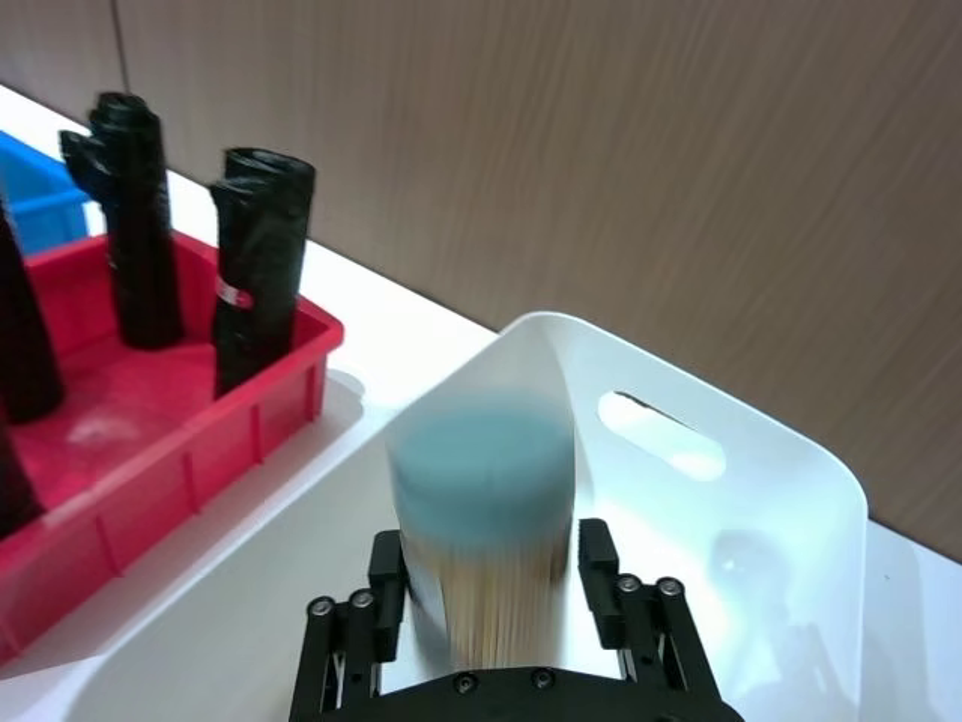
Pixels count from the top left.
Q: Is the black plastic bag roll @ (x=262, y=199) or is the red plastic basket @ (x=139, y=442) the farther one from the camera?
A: The farther one is the red plastic basket.
